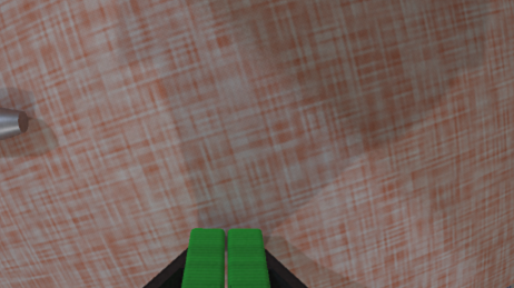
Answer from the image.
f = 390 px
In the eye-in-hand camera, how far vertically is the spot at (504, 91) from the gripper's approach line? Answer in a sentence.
That's 4.5 cm up, gripper frame.

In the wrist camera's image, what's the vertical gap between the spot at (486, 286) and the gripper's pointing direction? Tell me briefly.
3.0 cm down.

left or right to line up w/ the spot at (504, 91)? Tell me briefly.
right

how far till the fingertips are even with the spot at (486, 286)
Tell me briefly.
0.7 cm or so.

